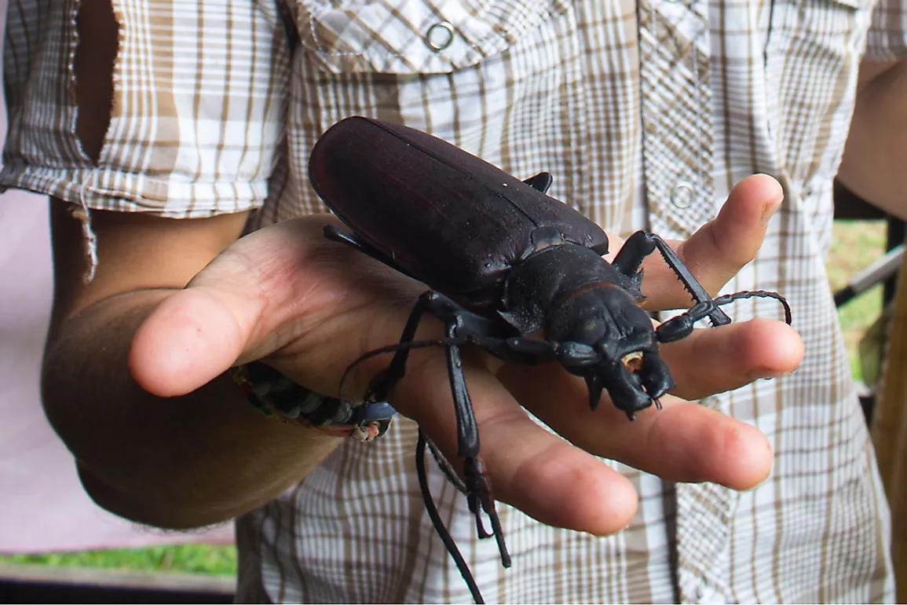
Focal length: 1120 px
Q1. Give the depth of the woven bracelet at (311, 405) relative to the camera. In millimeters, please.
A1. Close to 346 mm.

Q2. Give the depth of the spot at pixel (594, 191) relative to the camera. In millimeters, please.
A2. Close to 435 mm.

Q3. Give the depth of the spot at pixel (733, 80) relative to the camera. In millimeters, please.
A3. Close to 425 mm.

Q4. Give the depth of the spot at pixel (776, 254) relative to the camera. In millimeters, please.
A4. Close to 459 mm.

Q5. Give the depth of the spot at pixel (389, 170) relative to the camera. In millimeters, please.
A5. Close to 370 mm.

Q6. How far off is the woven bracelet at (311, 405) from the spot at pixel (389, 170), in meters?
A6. roughly 0.082 m

